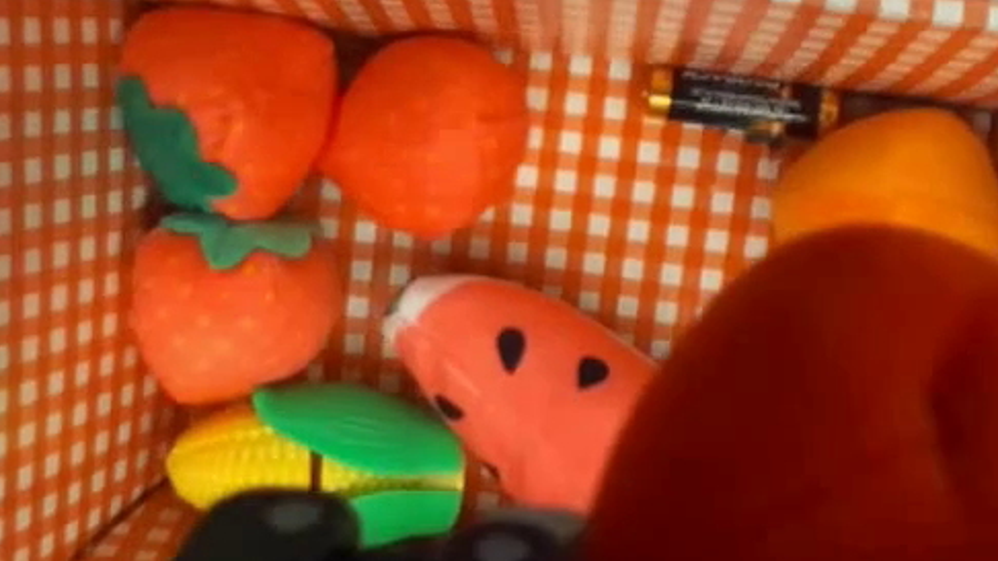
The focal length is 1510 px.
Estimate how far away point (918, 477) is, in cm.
11.9
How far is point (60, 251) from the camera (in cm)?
34.3
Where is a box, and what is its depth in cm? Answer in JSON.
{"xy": [586, 229], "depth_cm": 39.7}
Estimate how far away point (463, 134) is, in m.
0.360
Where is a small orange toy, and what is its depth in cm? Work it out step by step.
Pixel: (231, 311)
Endpoints: (130, 301), (334, 323)
Span in pixels = sqrt((334 - 130)**2 + (323 - 301)**2) = 205 px
Actual span ~ 5.1 cm
Distance from the camera = focal length * actual span / span in pixels = 1510 * 5.1 / 205 = 37.6 cm
